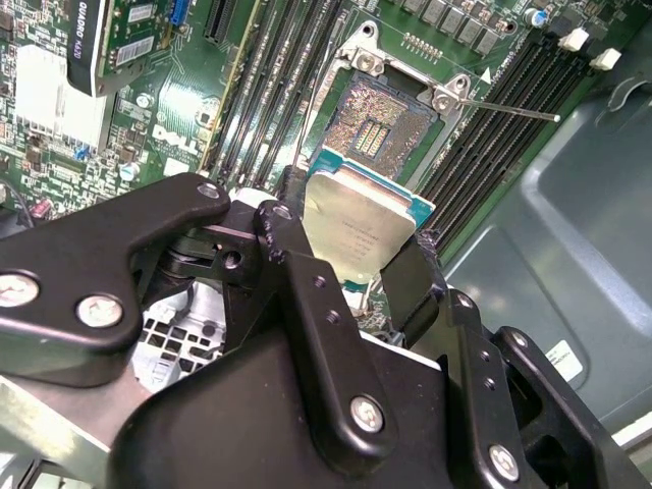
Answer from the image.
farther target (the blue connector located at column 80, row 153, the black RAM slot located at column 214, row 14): The blue connector.
